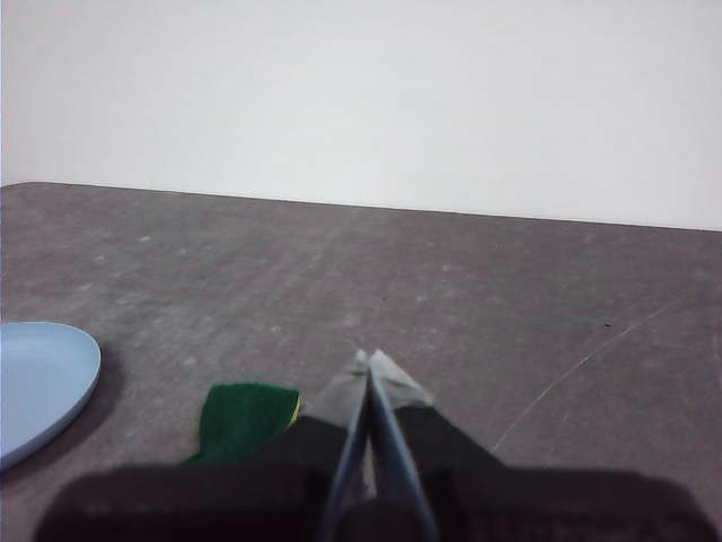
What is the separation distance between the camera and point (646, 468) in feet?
1.14

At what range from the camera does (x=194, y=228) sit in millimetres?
753

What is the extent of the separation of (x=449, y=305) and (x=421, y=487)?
47.8cm

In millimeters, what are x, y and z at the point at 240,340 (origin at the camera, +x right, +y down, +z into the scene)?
(-125, 69, 494)

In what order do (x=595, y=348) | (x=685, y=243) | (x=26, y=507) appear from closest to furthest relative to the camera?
(x=26, y=507) < (x=595, y=348) < (x=685, y=243)

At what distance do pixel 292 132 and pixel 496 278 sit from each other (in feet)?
1.37

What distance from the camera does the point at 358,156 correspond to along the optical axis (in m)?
0.81

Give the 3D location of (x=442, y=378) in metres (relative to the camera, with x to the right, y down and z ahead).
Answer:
(0.062, 0.094, 0.435)

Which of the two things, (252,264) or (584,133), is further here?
(584,133)

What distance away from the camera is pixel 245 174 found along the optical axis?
0.87m

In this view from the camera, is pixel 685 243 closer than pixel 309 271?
No

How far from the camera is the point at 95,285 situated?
1.968 feet

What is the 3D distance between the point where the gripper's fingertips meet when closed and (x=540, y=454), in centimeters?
27.8

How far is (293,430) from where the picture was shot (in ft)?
0.30

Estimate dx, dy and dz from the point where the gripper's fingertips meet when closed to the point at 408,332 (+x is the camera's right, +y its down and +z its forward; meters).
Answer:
(0.038, 0.036, 0.366)

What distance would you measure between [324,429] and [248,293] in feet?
1.66

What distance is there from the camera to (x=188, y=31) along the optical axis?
2.572 ft

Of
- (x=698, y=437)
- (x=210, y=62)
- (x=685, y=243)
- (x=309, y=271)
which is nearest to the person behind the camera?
(x=698, y=437)

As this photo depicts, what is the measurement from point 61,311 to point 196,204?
0.34m

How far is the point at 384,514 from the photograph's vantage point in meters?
0.10

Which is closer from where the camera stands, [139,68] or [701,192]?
[701,192]

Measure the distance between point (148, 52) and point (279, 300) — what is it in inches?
20.55

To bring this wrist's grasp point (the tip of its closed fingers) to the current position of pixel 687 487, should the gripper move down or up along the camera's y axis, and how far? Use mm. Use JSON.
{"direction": "down", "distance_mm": 117}

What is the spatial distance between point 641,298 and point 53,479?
55.9cm

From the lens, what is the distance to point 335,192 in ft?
2.77

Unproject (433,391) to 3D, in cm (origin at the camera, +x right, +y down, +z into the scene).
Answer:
(5.3, 10.1, 42.2)

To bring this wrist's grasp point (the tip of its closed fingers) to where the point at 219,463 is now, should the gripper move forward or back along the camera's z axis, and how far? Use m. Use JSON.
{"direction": "forward", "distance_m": 0.181}
